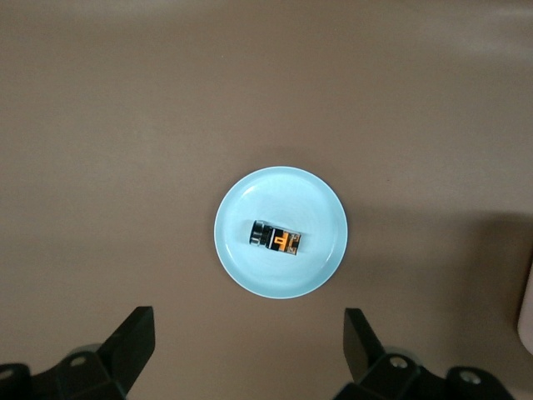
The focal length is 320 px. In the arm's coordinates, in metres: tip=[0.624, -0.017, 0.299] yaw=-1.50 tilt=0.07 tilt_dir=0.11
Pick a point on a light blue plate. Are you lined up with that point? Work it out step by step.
Light blue plate: pixel (287, 197)
Where the gripper would land: (262, 246)
Error right in the image ≈ 0.037 m
Error up in the image ≈ 0.066 m
Image right, in the arm's axes = (cos(yaw), sin(yaw)) = (cos(-1.50), sin(-1.50)) = (0.071, -0.997)
Image up, in the arm's axes = (-sin(yaw), cos(yaw)) = (0.997, 0.071)
Move = error right * image right + error up * image up = 0.037 * (0.071, -0.997) + 0.066 * (0.997, 0.071) = (0.068, -0.032) m
Goal = tip + move = (0.624, -0.017) + (0.068, -0.032) = (0.692, -0.049) m
Distance to move = sqrt(0.068^2 + (-0.032)^2) = 0.075 m
Lined up (within 0.02 m)? 0.075 >= 0.02, so no
